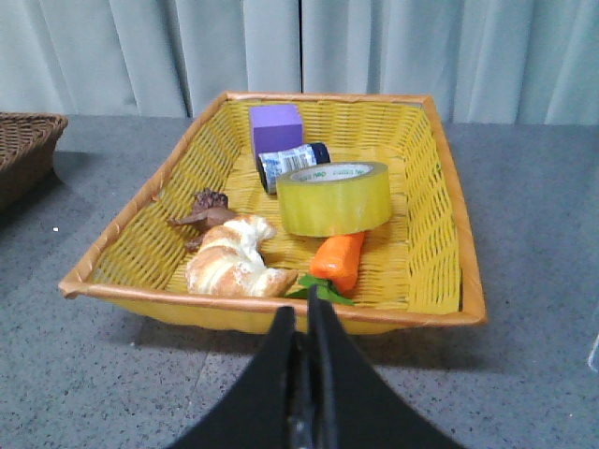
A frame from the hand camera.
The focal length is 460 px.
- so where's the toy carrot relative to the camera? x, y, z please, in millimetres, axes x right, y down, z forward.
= (31, 38, 370)
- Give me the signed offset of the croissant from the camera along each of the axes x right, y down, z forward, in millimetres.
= (-53, 41, 352)
